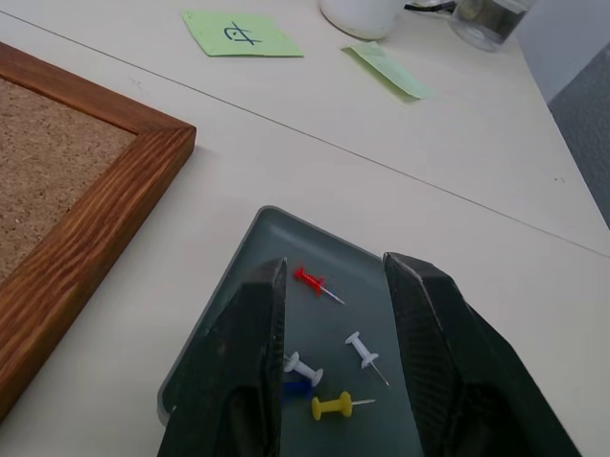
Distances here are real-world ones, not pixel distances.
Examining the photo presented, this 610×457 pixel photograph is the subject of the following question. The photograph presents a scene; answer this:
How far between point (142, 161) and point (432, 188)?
0.18 metres

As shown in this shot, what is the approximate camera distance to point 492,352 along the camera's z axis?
0.06 m

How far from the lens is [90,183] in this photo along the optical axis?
0.14 m

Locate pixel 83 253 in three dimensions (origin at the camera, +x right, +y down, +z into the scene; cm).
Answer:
(-7.3, 0.8, 12.3)

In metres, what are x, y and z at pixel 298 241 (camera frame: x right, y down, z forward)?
(-0.003, 0.006, 0.173)

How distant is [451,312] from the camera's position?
68 millimetres

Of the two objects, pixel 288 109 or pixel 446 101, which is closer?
pixel 288 109

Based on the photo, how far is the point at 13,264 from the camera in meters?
0.12

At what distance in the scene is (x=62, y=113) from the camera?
0.522ft

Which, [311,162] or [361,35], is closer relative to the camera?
[311,162]

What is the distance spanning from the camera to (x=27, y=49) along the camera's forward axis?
7.58 inches

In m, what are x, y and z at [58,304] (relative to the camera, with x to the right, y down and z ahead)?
(-0.073, 0.023, 0.110)

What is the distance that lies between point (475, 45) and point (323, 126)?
13.04 inches

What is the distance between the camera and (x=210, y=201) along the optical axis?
6.88 inches

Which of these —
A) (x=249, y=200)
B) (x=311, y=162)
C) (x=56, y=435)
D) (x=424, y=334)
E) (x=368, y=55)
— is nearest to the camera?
(x=424, y=334)

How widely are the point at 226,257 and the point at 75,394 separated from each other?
72 millimetres

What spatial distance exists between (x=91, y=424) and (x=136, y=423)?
0.040 feet

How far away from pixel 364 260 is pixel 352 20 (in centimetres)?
25.6

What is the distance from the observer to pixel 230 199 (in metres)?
0.18

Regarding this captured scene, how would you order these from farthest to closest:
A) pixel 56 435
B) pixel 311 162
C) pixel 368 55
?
pixel 368 55 > pixel 311 162 > pixel 56 435

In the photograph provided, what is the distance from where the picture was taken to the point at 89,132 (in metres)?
0.16

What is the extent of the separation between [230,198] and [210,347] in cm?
12.4
